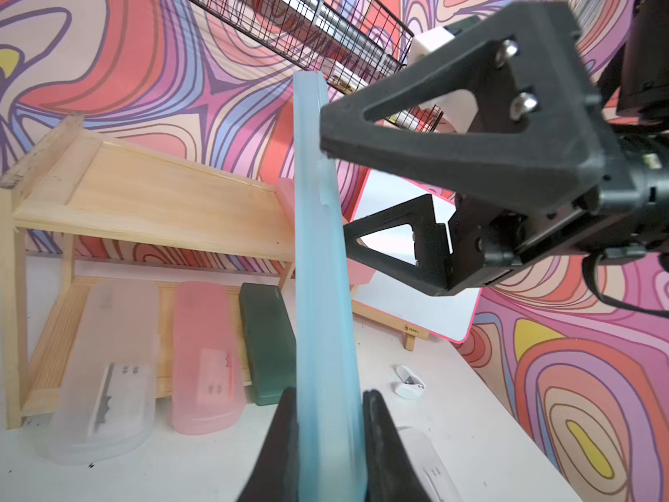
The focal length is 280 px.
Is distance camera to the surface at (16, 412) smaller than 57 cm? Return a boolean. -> True
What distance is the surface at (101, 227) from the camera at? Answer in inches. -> 8.1 in
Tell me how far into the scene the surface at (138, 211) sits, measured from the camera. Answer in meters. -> 0.241 m
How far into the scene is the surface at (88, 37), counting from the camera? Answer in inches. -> 14.1 in
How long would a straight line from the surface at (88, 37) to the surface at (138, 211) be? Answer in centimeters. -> 28.8 cm
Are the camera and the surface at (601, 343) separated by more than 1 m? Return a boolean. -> False
